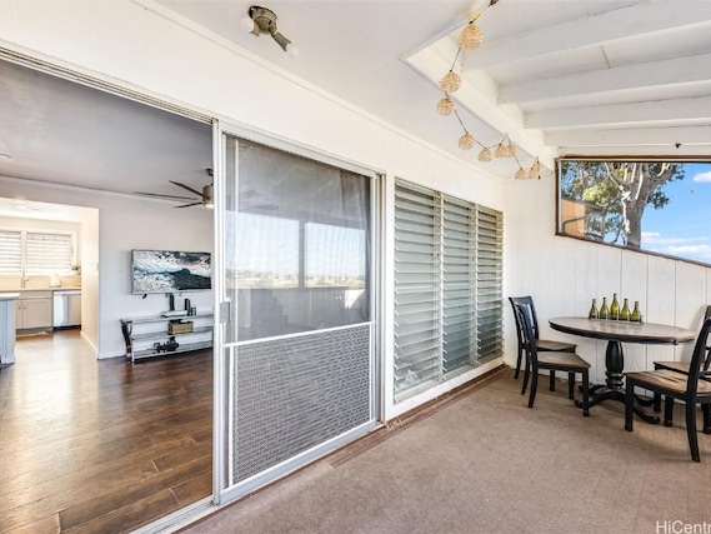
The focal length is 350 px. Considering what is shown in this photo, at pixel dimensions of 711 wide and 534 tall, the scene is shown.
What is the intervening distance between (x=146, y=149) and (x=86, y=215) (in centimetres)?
340

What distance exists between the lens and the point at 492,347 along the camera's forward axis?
4433 mm

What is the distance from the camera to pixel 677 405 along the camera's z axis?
3.41 metres

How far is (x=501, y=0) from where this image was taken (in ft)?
5.84

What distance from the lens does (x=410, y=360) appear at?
125 inches

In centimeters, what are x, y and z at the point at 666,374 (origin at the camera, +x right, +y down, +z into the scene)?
(255, 88, 281)

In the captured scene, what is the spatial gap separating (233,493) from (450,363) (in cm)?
247

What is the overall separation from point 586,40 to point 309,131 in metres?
1.66

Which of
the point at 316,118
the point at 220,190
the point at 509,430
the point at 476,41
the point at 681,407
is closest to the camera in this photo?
the point at 476,41

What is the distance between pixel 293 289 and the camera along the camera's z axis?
2246 millimetres

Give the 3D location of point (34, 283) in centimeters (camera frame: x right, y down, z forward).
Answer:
(-690, 35, 750)

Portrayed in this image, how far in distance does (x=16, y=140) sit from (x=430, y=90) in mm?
3727

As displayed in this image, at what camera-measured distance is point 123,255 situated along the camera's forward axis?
5.32 meters

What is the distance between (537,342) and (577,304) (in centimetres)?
76

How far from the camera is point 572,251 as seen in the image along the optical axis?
13.6 feet

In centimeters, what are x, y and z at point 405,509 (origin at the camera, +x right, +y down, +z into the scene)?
(27, 132, 188)

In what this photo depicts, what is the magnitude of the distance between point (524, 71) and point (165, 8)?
2.33 m

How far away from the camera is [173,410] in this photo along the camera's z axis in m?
3.22

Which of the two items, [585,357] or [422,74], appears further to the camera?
[585,357]

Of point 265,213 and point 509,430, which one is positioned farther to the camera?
point 509,430

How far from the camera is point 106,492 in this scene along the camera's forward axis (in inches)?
80.1

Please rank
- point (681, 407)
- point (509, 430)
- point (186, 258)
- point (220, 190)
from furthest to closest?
point (186, 258) → point (681, 407) → point (509, 430) → point (220, 190)

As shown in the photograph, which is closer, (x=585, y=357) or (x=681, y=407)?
(x=681, y=407)
